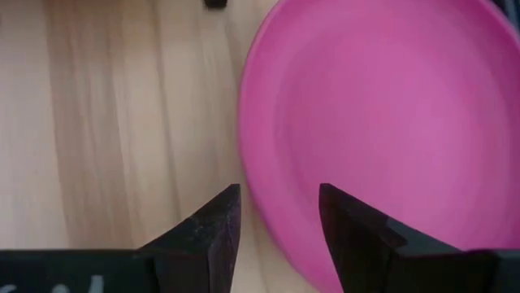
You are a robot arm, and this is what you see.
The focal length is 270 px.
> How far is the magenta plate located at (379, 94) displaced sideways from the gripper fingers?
right 6.5 cm
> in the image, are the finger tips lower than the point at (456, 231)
no
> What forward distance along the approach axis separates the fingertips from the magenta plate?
7.1 cm
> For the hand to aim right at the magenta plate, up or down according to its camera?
up
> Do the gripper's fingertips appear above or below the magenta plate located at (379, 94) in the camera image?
below
